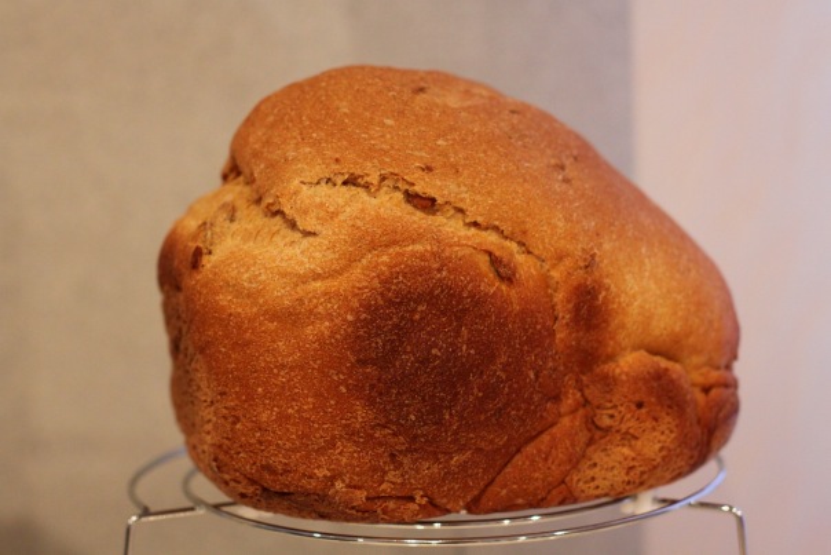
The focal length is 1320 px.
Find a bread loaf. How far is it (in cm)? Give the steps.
Pixel: (435, 310)
Edges: (163, 265), (732, 360)
Size in pixels = sqrt((732 - 163)**2 + (360 - 265)**2) = 577 px
True size ~ 18.0 cm
Depth = focal length * true size / size in pixels = 1320 * 18.0 / 577 = 41.2 cm
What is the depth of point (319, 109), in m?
0.425
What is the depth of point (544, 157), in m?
0.435
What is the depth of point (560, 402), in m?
0.424
